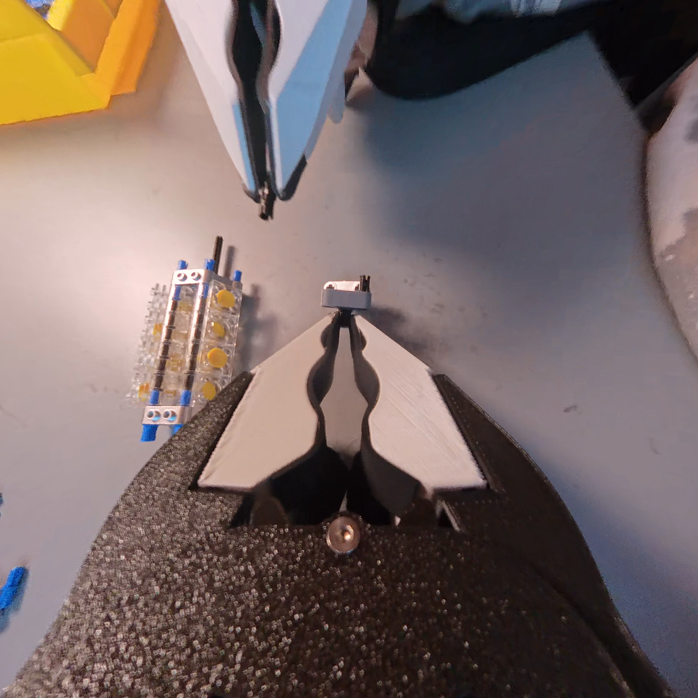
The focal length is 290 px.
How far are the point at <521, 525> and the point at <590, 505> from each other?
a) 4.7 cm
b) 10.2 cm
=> b
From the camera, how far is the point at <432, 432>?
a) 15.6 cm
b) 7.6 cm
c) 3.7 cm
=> b
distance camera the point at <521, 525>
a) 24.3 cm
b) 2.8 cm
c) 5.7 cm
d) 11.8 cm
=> c
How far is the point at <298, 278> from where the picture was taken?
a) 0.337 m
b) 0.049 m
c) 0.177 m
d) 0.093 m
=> c
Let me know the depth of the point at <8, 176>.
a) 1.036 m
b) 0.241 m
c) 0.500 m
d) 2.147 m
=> b
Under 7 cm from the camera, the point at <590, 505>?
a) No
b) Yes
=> a
